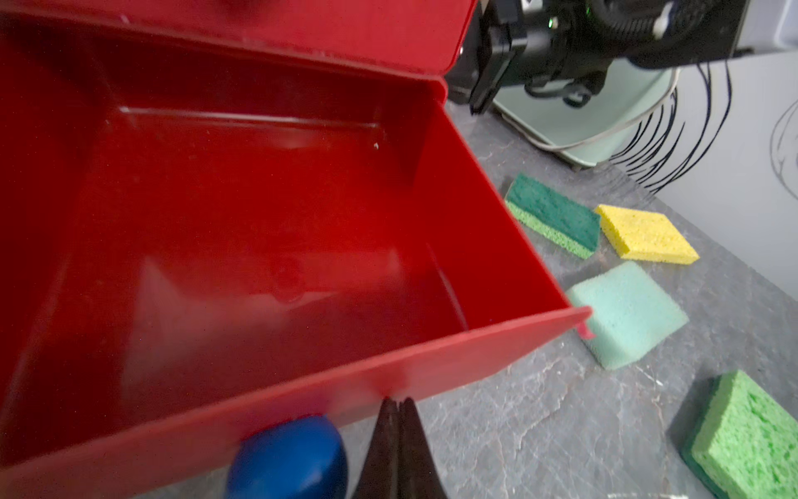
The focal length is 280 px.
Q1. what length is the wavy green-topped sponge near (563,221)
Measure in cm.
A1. 11.7 centimeters

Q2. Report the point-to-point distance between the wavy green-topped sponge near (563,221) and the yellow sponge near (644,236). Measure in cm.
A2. 12.8 centimeters

